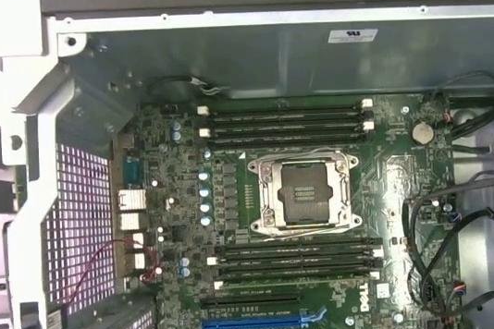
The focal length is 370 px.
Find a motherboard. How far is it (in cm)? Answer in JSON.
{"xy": [275, 197], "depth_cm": 34.1}
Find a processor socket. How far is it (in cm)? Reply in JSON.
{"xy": [303, 186], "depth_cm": 34.4}
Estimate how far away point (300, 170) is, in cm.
34.5
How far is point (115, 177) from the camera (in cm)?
31.5
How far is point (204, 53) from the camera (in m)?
0.250
